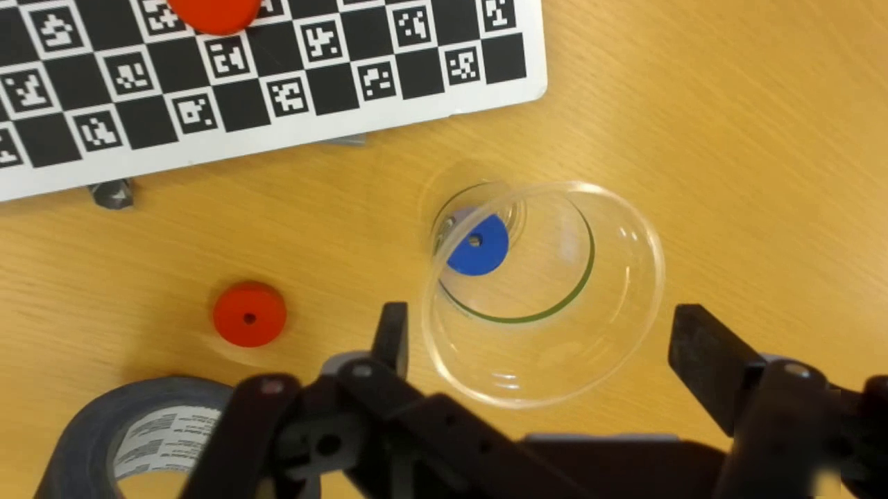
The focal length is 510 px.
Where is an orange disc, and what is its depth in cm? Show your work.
Pixel: (251, 307)
Opposite edges: (213, 314), (286, 314)
Size in pixels = 286 - 213 = 73 px
True size ~ 3.7 cm
Distance = focal length * true size / size in pixels = 510 * 3.7 / 73 = 25.8 cm
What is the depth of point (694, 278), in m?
0.330
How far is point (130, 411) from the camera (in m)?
0.256
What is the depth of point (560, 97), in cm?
26.8
